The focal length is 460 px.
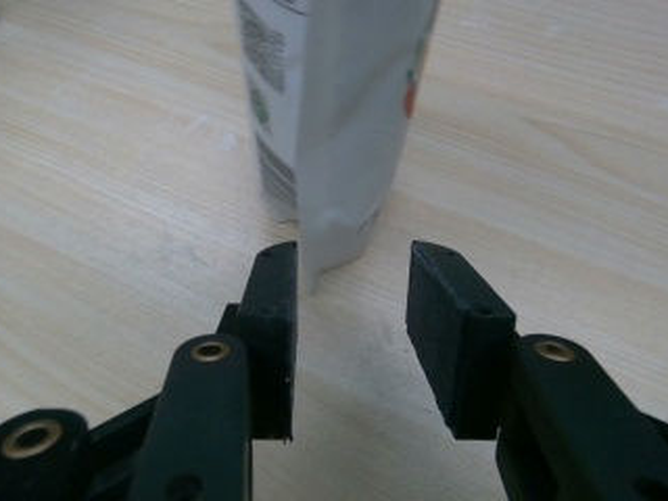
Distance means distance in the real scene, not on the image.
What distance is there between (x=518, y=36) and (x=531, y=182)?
0.361 feet

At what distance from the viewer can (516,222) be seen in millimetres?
173

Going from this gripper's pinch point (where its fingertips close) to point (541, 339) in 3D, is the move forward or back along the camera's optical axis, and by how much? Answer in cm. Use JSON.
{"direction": "back", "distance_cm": 3.8}

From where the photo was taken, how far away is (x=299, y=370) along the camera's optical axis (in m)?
0.14

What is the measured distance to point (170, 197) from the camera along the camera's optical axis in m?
0.17

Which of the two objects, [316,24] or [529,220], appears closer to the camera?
[316,24]

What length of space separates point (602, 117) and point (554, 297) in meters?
0.10

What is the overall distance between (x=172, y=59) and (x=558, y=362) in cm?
21.8

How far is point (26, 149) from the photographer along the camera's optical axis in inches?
7.07

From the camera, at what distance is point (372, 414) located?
0.13 metres

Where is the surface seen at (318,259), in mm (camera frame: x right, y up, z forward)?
(-5, -3, 142)

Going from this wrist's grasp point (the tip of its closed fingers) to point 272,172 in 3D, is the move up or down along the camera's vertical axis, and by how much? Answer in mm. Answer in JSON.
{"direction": "up", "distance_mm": 29}

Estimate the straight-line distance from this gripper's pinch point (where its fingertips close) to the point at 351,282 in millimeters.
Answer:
42

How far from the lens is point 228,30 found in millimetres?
235

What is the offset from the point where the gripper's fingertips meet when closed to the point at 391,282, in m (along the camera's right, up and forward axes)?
(0.015, -0.005, 0.043)

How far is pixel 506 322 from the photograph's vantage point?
0.07 m

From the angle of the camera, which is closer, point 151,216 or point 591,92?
point 151,216

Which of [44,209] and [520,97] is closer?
[44,209]

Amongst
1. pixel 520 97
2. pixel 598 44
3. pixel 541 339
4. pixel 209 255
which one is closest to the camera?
pixel 541 339

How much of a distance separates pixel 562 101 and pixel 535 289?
0.355 ft

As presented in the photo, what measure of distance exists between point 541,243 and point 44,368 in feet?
0.56

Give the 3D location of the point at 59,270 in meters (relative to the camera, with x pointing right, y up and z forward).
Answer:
(-0.093, -0.007, 0.150)

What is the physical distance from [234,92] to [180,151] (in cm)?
4.3

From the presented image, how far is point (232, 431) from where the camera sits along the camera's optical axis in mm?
53

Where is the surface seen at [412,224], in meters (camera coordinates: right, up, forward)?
(0.029, 0.010, 0.170)

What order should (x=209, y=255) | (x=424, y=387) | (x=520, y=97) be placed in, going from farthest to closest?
(x=520, y=97), (x=209, y=255), (x=424, y=387)

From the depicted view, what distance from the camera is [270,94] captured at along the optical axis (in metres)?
0.11
